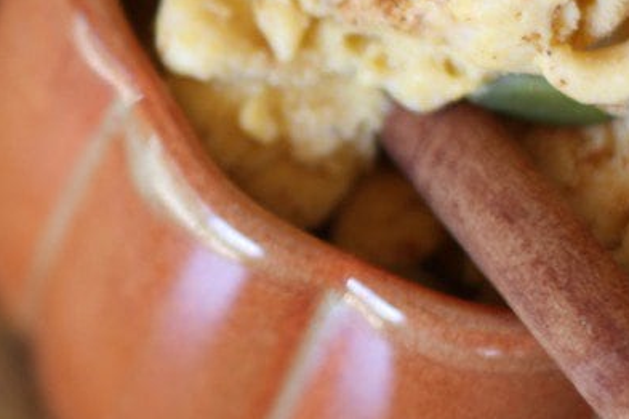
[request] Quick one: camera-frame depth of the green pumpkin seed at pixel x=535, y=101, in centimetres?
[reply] 26.5 centimetres
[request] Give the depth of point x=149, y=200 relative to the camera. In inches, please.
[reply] 10.9 inches
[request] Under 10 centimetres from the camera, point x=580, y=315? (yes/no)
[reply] No
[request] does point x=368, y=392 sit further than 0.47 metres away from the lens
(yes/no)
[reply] No
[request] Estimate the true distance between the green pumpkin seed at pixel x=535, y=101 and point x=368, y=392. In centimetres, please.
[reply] 3.8 centimetres
